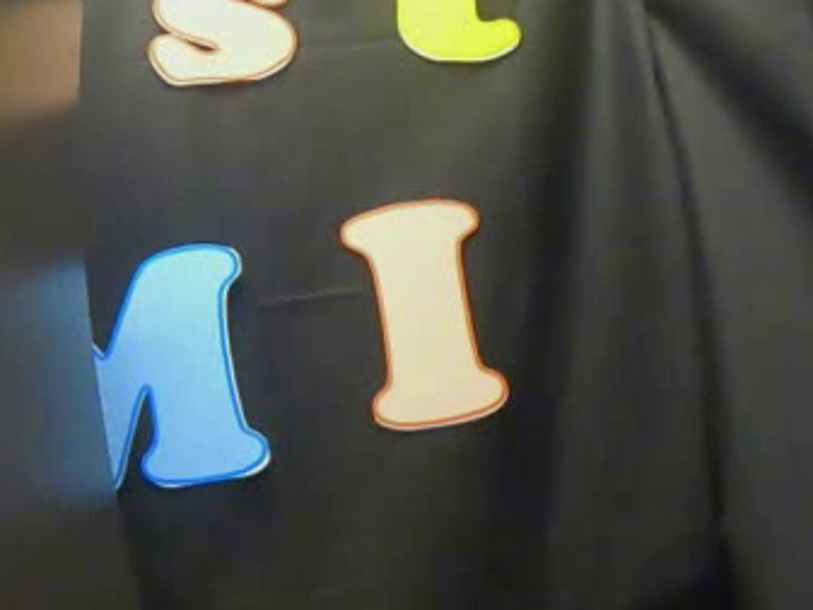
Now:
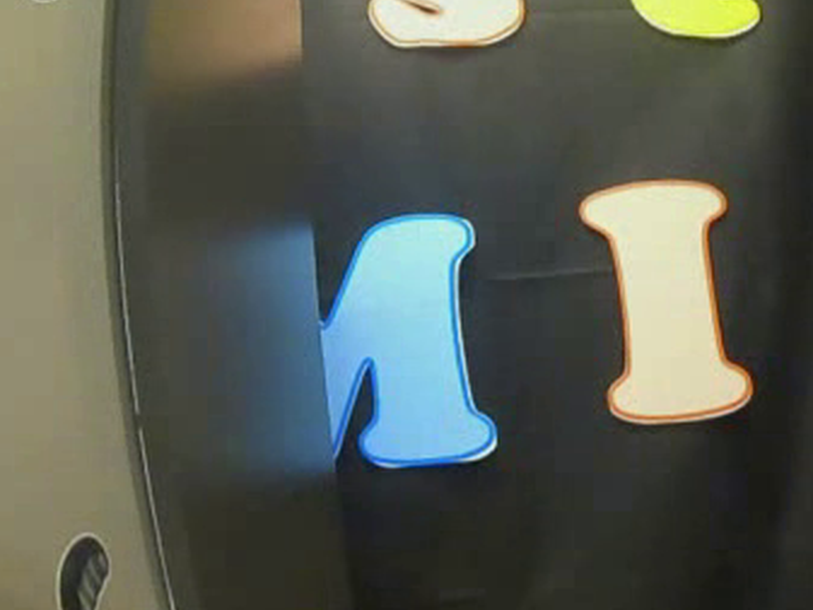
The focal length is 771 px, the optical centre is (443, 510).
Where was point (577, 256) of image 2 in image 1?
[338, 277]
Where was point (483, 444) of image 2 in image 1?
[257, 460]
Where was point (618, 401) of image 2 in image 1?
[382, 411]
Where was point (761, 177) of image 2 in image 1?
[514, 191]
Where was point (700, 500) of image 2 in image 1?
[467, 498]
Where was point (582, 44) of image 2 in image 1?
[348, 75]
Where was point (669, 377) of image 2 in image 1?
[429, 385]
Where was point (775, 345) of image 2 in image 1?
[530, 349]
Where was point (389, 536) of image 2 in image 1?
[174, 552]
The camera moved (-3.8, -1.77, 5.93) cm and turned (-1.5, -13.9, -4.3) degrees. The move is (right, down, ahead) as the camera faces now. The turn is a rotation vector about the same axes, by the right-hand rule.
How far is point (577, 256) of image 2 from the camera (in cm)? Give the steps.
Match in image 1: (338, 277)
Lens distortion: too large to triangulate
Depth by eye ~ 79.4 cm
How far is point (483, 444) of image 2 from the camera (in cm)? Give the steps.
Match in image 1: (257, 460)
Lens distortion: too large to triangulate
Depth by eye ~ 84.7 cm
